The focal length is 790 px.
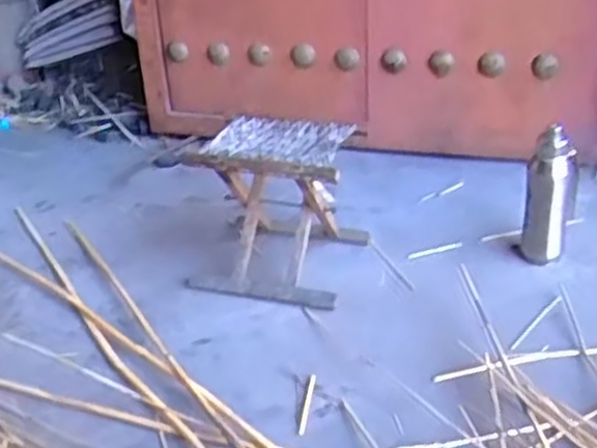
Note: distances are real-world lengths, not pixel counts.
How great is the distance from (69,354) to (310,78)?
1001 mm

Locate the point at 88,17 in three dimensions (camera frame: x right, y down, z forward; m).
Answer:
(-0.647, -0.637, 2.424)

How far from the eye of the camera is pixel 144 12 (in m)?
2.08

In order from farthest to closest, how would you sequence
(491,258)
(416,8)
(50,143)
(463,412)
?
1. (50,143)
2. (416,8)
3. (491,258)
4. (463,412)

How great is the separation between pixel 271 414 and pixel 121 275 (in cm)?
57.1

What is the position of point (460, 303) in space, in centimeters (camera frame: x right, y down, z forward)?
(28.5, 13.9, 140.2)

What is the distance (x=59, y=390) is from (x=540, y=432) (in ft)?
2.51

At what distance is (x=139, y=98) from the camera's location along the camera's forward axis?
7.599 ft

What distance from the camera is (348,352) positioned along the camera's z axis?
1.38 meters

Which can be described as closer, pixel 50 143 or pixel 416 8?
pixel 416 8

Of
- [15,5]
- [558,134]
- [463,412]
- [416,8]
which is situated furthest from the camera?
[15,5]

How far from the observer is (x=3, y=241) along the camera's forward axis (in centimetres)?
179.5

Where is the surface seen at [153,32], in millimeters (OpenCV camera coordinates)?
(-386, -511, 2105)

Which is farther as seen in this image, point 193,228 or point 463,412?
point 193,228

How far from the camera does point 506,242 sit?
1.65 m

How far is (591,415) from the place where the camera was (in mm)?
1217

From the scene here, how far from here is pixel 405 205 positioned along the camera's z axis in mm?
1899

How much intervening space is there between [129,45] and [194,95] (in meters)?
0.46

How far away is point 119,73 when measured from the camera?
2.40 metres

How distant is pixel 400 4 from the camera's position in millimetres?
1919

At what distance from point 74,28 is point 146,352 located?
57.04 inches

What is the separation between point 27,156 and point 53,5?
535 mm

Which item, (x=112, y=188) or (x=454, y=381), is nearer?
(x=454, y=381)
